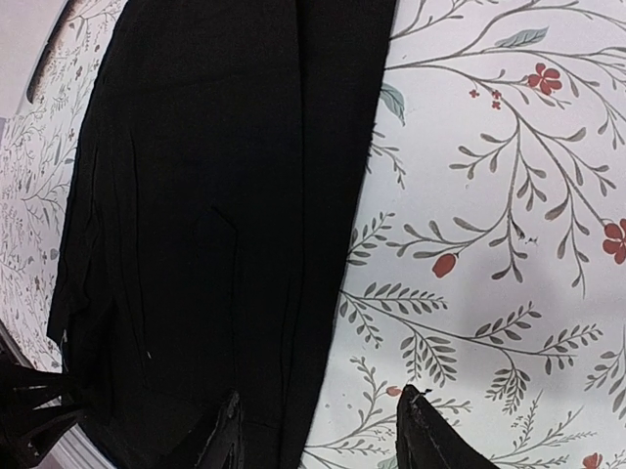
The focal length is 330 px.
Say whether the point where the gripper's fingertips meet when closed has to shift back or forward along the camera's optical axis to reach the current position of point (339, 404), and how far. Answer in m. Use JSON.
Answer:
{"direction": "forward", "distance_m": 0.051}

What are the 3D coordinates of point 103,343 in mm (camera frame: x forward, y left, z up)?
(212, 163, -85)

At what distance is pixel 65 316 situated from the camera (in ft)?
0.769

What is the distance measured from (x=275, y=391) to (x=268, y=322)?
0.116ft

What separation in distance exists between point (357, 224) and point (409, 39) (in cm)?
9.2

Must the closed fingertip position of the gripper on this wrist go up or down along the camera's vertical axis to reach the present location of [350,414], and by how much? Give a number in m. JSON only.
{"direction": "down", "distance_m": 0.034}

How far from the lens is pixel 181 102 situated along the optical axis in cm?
18.3

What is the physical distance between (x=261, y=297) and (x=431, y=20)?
6.20 inches

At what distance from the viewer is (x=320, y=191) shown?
0.146m

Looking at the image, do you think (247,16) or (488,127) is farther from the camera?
(247,16)

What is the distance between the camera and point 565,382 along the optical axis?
10.3 cm

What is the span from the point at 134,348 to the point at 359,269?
16.3cm

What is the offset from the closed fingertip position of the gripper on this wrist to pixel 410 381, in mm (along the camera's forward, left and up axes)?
(38, -40, -12)

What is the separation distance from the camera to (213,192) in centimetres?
16.9

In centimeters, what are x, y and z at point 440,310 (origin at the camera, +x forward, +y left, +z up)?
(12.8, -5.2, -3.2)

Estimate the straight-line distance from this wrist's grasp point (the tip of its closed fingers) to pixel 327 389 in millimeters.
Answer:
59

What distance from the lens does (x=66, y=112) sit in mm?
280

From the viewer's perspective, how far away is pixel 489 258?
0.121 metres

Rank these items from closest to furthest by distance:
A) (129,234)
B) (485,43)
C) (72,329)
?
(485,43) → (129,234) → (72,329)

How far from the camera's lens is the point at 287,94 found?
153mm

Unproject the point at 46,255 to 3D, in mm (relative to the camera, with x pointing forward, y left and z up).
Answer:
(286, 297, -25)

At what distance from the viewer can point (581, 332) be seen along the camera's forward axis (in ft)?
0.334

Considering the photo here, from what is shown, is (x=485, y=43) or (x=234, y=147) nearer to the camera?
(x=485, y=43)

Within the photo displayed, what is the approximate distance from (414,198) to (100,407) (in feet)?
0.961

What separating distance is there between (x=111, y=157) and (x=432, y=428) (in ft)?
0.830

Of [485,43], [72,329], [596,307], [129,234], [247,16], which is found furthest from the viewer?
[72,329]

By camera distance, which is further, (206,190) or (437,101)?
(206,190)
